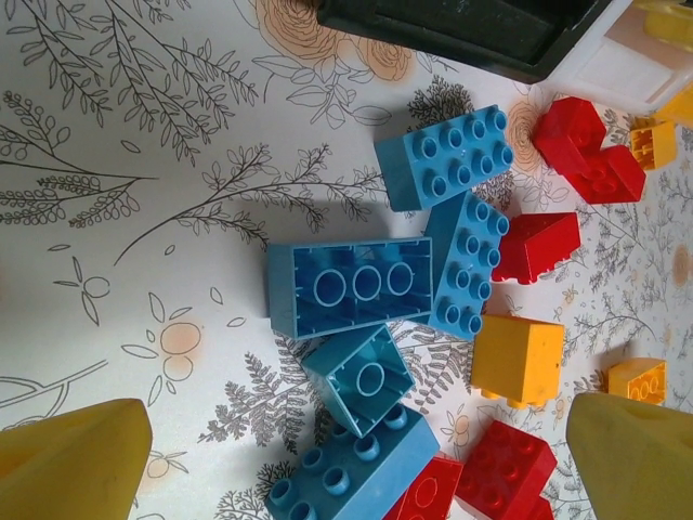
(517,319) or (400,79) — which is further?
(517,319)

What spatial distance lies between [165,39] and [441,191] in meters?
0.113

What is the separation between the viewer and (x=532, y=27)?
0.563 ft

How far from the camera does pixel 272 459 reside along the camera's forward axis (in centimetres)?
16.2

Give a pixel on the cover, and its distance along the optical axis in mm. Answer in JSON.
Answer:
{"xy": [141, 196], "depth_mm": 132}

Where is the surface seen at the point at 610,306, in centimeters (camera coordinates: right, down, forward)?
(19.4, 3.4, 31.1)

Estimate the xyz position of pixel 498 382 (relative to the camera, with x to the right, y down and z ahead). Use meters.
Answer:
(0.075, 0.062, 0.212)

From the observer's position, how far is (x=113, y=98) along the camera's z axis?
0.414ft

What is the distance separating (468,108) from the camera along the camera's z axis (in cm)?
21.4

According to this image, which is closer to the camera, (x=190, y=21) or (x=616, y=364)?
(x=190, y=21)

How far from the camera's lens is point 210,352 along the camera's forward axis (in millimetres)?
147

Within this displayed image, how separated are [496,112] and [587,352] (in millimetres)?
198

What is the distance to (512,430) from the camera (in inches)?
8.94

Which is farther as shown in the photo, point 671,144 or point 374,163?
point 671,144

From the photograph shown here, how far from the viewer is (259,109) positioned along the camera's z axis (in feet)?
0.499

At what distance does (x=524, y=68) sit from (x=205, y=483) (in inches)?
8.30

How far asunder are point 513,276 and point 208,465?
15.8 centimetres

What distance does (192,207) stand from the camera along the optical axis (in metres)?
0.141
